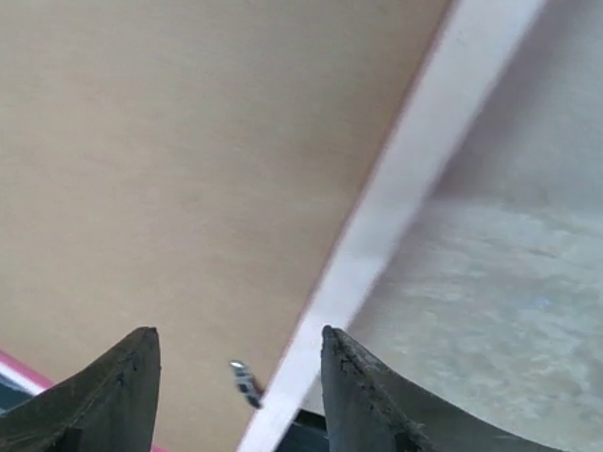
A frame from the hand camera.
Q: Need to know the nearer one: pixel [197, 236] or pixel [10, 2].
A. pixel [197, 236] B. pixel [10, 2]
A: B
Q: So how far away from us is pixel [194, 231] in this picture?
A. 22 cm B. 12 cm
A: A
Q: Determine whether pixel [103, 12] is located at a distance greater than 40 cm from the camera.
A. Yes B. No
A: B
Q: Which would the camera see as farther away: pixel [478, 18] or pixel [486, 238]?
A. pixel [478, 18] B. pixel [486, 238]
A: B
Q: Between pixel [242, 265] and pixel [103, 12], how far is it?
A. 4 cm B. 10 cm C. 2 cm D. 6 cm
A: B
